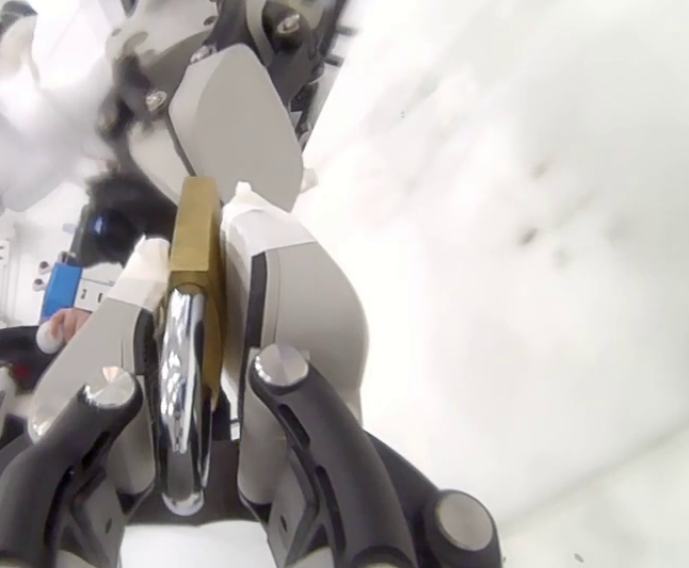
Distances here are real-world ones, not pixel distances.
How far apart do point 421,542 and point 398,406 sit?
0.28 metres

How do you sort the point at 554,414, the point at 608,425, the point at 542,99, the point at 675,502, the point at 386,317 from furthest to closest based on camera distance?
the point at 386,317 > the point at 542,99 > the point at 554,414 > the point at 608,425 > the point at 675,502

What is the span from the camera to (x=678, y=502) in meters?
0.20

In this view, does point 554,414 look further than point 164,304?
Yes

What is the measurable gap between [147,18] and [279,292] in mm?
162

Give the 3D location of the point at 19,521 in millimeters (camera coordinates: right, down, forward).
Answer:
(-41, 31, 59)

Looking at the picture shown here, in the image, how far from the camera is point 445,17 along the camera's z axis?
15.58 inches

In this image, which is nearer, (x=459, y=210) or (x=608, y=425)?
(x=608, y=425)

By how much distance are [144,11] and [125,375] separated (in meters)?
0.18

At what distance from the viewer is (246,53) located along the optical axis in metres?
0.15

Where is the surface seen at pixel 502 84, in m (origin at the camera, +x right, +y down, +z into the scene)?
(0.091, -0.117, 0.322)

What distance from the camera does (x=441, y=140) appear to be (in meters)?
0.37

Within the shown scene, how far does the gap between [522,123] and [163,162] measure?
218 millimetres

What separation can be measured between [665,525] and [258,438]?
18.1 centimetres

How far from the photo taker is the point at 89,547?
0.07 m

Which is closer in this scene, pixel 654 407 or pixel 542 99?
pixel 654 407

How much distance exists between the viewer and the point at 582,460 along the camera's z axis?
0.771 feet

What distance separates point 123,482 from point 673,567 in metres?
0.20

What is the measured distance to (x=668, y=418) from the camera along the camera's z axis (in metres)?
0.21

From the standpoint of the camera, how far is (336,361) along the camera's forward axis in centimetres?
9.8

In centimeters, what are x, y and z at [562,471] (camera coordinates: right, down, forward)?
(8.9, 7.8, 24.2)

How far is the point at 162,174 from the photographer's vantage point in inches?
5.95

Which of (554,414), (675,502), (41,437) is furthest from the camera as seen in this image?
(554,414)
